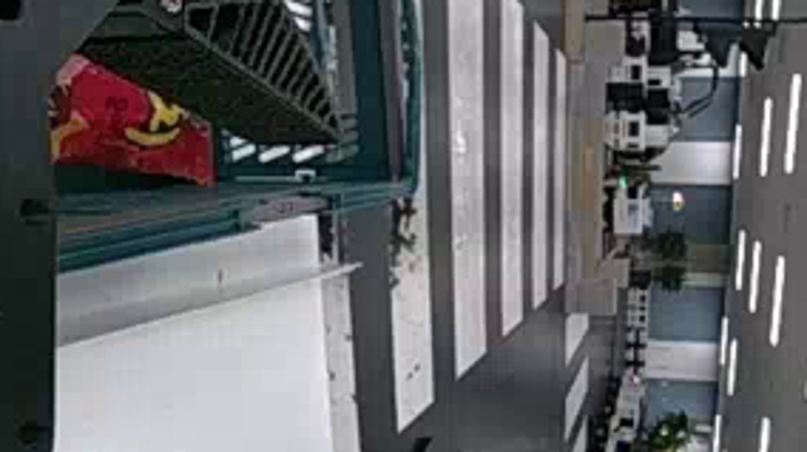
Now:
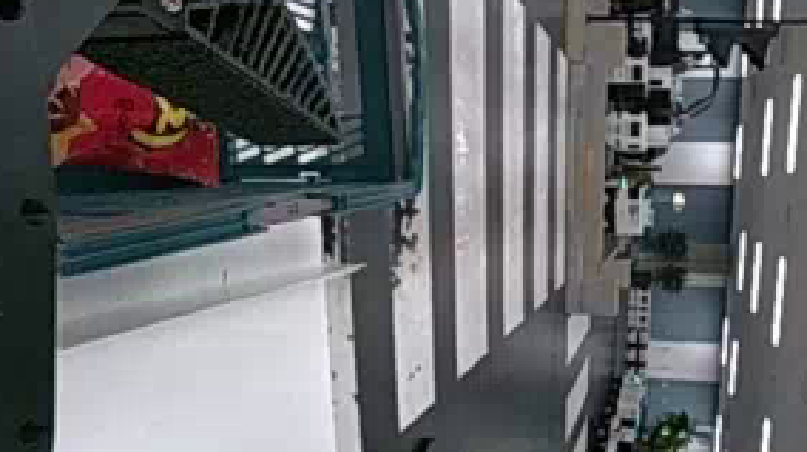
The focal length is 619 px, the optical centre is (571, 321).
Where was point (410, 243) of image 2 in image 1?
[408, 242]
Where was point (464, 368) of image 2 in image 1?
[463, 367]
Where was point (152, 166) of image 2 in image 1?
[146, 165]
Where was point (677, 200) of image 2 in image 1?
[676, 199]
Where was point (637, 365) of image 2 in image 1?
[636, 364]
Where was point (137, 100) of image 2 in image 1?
[131, 99]
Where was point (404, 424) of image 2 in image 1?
[403, 424]
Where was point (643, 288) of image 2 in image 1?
[642, 288]
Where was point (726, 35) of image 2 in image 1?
[724, 34]
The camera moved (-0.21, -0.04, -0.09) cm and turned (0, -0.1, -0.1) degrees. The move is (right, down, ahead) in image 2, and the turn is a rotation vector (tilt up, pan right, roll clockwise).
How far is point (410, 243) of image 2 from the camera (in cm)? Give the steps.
Match in image 1: (408, 242)
Lens distortion: small
With the camera's turn undone = (408, 242) rotated by (0, 0.1, 0.1) degrees = (409, 242)
Parallax in x = 409 - 410 = -1 px, too small to triangulate
Estimated depth: about 259.6 cm
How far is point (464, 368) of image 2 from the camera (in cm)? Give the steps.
Match in image 1: (463, 367)
Lens distortion: small
With the camera's turn undone = (463, 367) rotated by (0, 0.1, 0.1) degrees = (464, 367)
Parallax in y = 367 - 368 = -1 px, too small to triangulate
Estimated depth: about 338.4 cm
